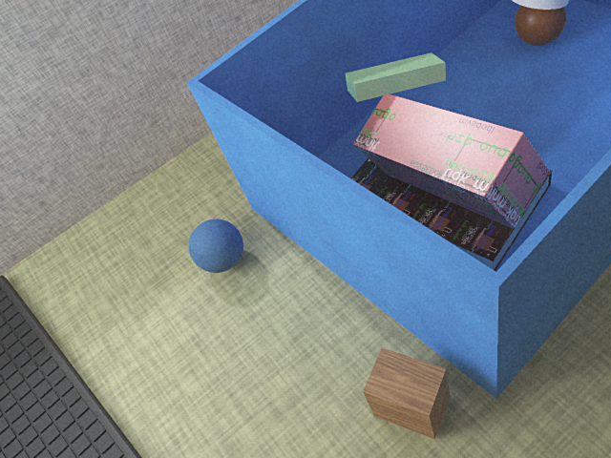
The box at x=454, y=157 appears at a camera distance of 0.592 m.
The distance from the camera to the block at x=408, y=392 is 0.539 m.
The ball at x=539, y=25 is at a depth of 0.811 m.
